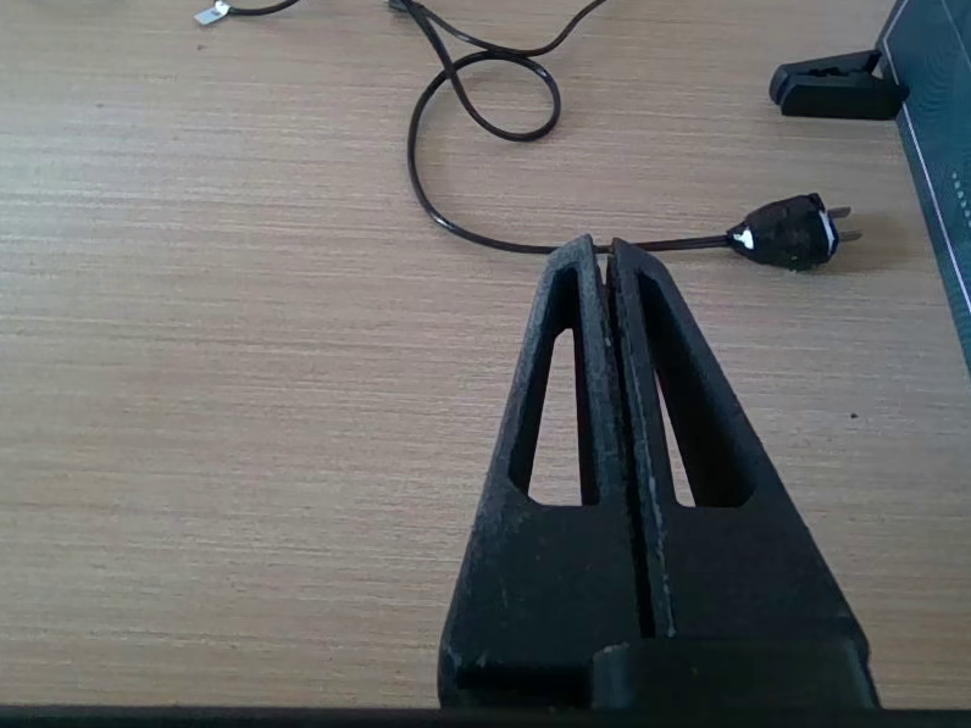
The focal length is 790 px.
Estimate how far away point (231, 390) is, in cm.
32.0
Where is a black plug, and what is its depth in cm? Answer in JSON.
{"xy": [791, 238], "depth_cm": 36.6}
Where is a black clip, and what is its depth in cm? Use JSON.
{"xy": [822, 89], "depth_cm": 42.0}
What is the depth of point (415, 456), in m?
0.309
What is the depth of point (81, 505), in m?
0.291
